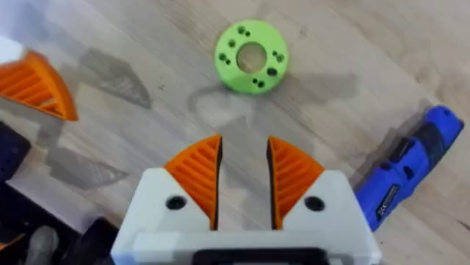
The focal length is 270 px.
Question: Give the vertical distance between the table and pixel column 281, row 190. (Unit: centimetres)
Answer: Around 24.1 centimetres.

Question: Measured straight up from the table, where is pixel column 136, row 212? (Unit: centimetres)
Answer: Around 26.0 centimetres.

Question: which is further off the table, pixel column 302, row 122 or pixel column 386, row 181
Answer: Pixel column 386, row 181.

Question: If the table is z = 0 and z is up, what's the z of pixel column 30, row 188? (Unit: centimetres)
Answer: Around 0.0 centimetres.

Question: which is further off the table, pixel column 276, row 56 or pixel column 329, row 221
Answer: Pixel column 329, row 221.

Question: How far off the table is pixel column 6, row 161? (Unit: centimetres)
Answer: Around 3.2 centimetres.

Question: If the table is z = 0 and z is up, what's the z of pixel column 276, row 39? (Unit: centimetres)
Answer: Around 2.0 centimetres.

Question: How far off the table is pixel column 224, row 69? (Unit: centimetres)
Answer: Around 2.0 centimetres.

